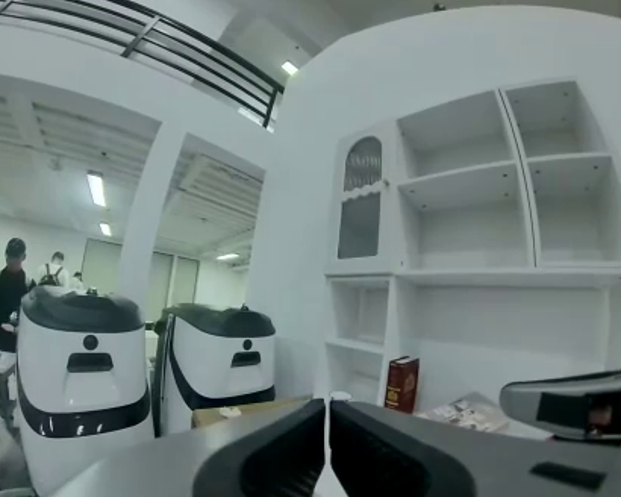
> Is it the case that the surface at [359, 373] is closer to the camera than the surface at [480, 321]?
no
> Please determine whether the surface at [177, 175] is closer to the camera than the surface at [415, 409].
no
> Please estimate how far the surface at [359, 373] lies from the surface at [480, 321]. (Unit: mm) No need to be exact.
The segment joining the surface at [359, 373] and the surface at [480, 321] has a length of 582 mm.
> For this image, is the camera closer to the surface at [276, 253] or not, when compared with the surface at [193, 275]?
yes
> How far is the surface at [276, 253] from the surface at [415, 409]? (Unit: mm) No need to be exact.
The direct distance between the surface at [276, 253] and the surface at [415, 409] works out to 1375 mm.
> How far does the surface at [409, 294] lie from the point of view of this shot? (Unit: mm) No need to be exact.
Seen from the camera, the surface at [409, 294] lies at a depth of 794 mm.
